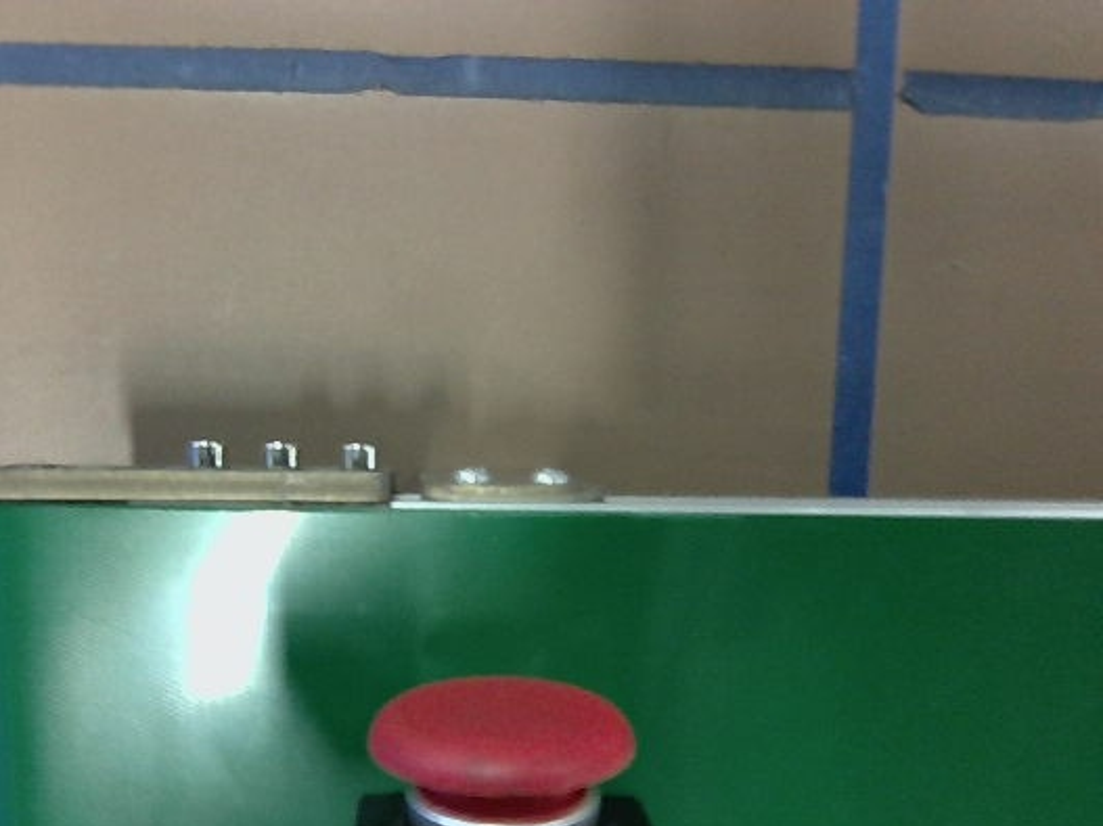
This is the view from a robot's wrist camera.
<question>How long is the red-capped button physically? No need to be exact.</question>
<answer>About 0.04 metres.</answer>
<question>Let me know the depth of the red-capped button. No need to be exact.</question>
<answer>About 0.13 metres.</answer>
